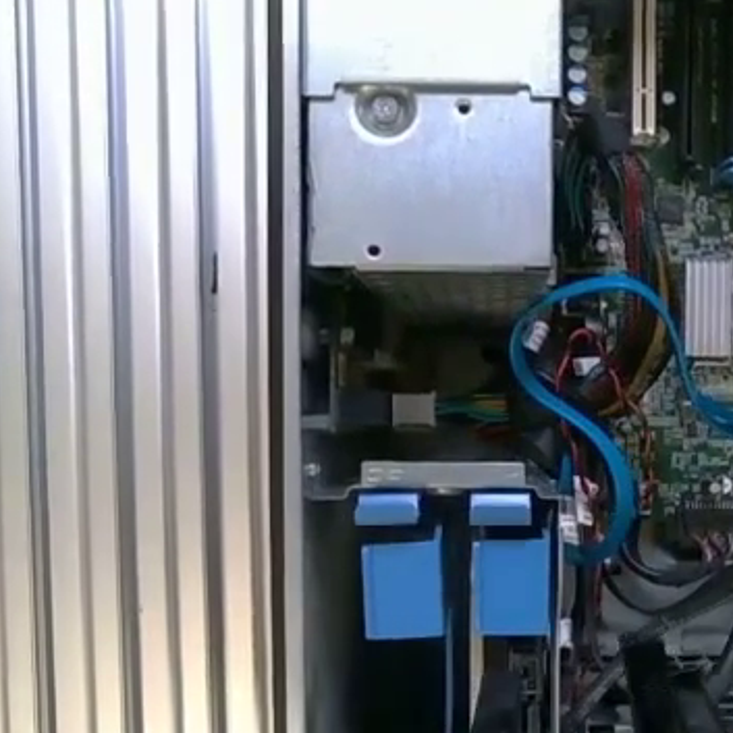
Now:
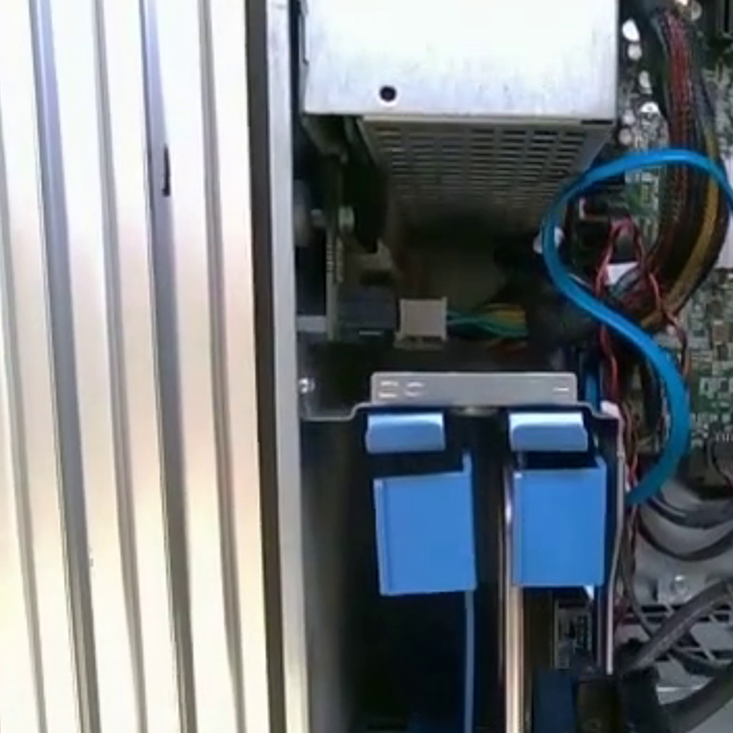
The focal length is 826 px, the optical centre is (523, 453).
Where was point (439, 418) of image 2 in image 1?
[414, 498]
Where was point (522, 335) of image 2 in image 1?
[504, 420]
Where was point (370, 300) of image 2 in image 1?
[367, 398]
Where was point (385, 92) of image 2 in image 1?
[372, 249]
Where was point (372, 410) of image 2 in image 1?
[362, 491]
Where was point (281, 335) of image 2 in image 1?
[288, 432]
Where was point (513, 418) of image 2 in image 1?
[474, 498]
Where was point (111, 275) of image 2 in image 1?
[166, 362]
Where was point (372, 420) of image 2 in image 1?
[361, 499]
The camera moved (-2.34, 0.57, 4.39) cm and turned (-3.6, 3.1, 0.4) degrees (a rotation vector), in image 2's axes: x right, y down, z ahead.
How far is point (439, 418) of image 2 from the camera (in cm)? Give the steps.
Same point in image 1: (414, 498)
Lens distortion: small
With the camera's turn undone = (414, 498) rotated by (3.6, -3.1, -0.4) degrees = (368, 447)
Disparity in x = 368 − 439 = -71 px
Pixels from centre = 368 − 523 = -155 px
Depth = (focal length × move right − pixels from centre × move ahead) / disparity = (826 × (-2.34) − (-155) × 4.39) / (-71) = (-1932.84 − (-680.45)) / (-71) = -1252.39 / (-71) = 17.6 cm
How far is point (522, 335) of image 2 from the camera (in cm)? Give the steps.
Same point in image 1: (504, 420)
Lens distortion: small
With the camera's turn undone = (504, 420) rotated by (3.6, -3.1, -0.4) degrees = (459, 368)
Disparity in x = 459 − 522 = -63 px
Pixels from centre = 459 − 523 = -64 px
Depth = (focal length × move right − pixels from centre × move ahead) / disparity = (826 × (-2.34) − (-64) × 4.39) / (-63) = (-1932.84 − (-280.96)) / (-63) = -1651.88 / (-63) = 26.2 cm
